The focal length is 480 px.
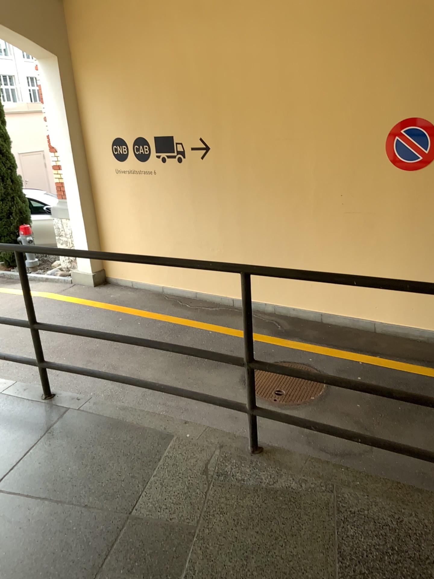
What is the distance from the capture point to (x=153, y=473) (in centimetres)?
221

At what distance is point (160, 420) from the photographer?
2605 millimetres

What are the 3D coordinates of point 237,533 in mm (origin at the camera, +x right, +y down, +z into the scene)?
(82, 968, 1859)

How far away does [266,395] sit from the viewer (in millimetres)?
4359

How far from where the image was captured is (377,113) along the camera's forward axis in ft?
16.0

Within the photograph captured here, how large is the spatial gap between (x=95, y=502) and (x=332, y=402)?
257cm

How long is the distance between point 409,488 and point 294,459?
499 millimetres

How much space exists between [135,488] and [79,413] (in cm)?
73

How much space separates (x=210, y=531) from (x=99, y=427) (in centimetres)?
92

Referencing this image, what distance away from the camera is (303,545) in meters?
1.80

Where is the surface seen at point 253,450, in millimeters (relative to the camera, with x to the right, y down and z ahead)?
(177, 797, 2297)

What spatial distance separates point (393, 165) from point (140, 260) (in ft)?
11.5

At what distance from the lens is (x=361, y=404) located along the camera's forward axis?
4.00 meters

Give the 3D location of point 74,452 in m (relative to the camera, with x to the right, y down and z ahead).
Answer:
(-0.70, 0.83, 2.37)

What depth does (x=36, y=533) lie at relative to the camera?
1920 mm

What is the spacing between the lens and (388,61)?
15.1 feet

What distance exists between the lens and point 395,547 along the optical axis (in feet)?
5.78
